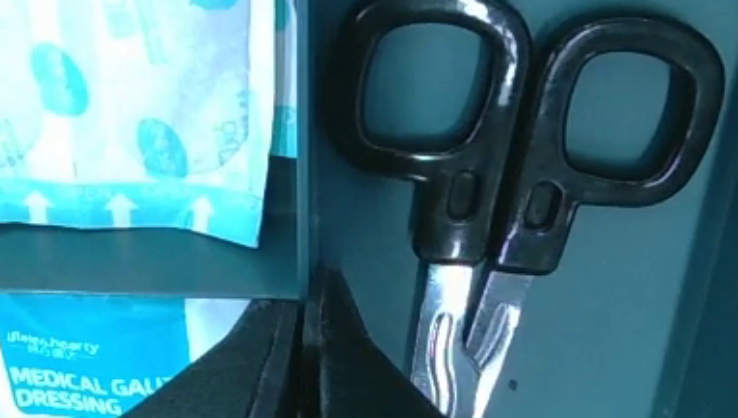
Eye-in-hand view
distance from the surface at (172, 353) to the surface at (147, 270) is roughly 0.02 m
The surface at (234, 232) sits 0.13 m from the camera.
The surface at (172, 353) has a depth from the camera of 0.14 m.
